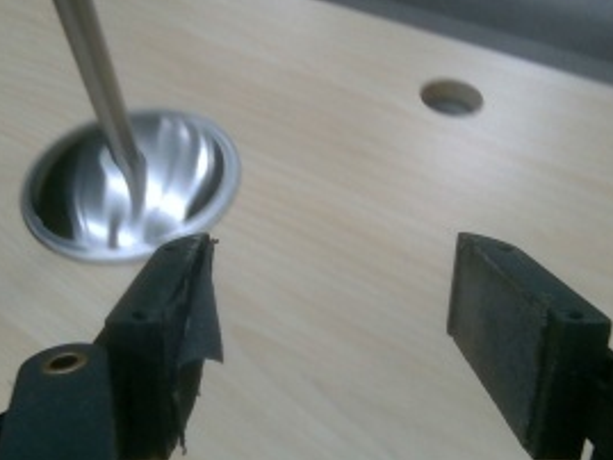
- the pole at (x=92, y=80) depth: 10.7 inches
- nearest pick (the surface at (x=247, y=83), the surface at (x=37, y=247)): the surface at (x=37, y=247)
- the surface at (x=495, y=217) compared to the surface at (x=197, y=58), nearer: the surface at (x=495, y=217)
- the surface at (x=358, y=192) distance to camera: 13.3 inches
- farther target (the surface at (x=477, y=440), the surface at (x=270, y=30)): the surface at (x=270, y=30)
